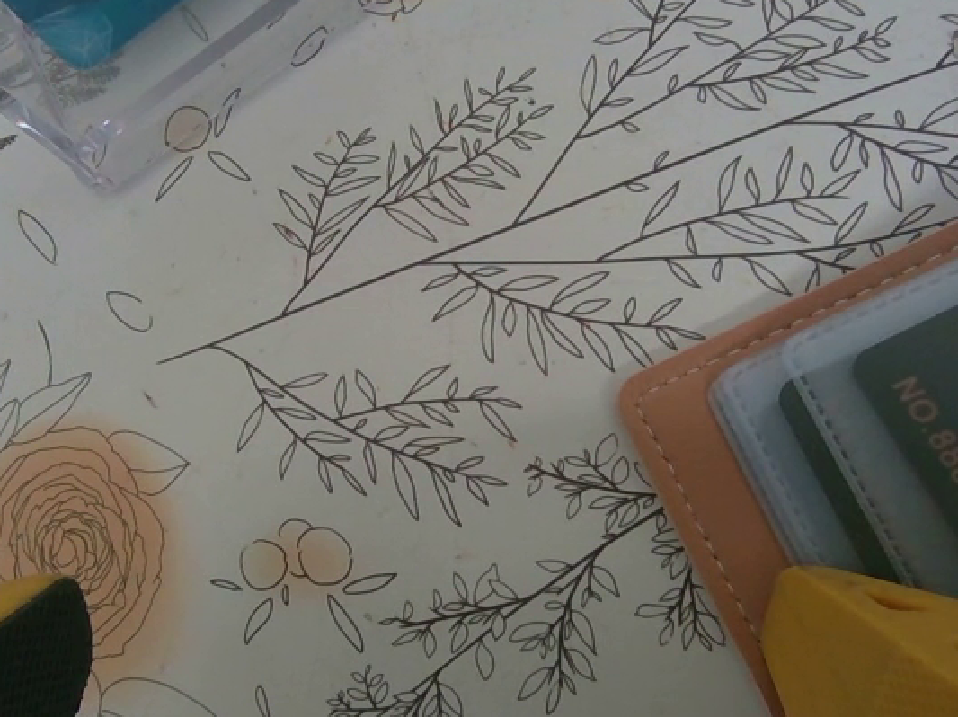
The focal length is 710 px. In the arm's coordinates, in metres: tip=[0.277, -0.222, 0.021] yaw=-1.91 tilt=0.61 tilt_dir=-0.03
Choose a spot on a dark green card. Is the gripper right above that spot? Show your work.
Dark green card: pixel (922, 433)
Going straight down, the gripper lands at: (446, 584)
Gap right in the picture ≈ 0.063 m
Gap up in the picture ≈ 0.021 m
Picture right, in the arm's axes = (cos(yaw), sin(yaw)) = (cos(-1.91), sin(-1.91)) = (-0.333, -0.943)
Picture up, in the arm's axes = (-sin(yaw), cos(yaw)) = (0.943, -0.333)
Move = gap right × picture right + gap up × picture up = 0.063 × (-0.333, -0.943) + 0.021 × (0.943, -0.333) = (-0.001, -0.066) m
New position = tip + move = (0.277, -0.222) + (-0.001, -0.066) = (0.276, -0.288) m
Length of the move = √((-0.001)² + (-0.066)²) = 0.066 m
Lined up (within 0.02 m)? 0.066 ≥ 0.02, so no
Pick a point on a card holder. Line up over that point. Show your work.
Card holder: pixel (689, 451)
Going straight down, the gripper lands at: (446, 584)
Gap right in the picture ≈ 0.037 m
Gap up in the picture ≈ 0.019 m
Picture right, in the arm's axes = (cos(yaw), sin(yaw)) = (cos(-1.91), sin(-1.91)) = (-0.333, -0.943)
Picture up, in the arm's axes = (-sin(yaw), cos(yaw)) = (0.943, -0.333)
Move = gap right × picture right + gap up × picture up = 0.037 × (-0.333, -0.943) + 0.019 × (0.943, -0.333) = (0.006, -0.041) m
New position = tip + move = (0.277, -0.222) + (0.006, -0.041) = (0.283, -0.263) m
Length of the move = √(0.006² + (-0.041)²) = 0.041 m
Lined up to begin with (within 0.02 m)? 0.041 ≥ 0.02, so no
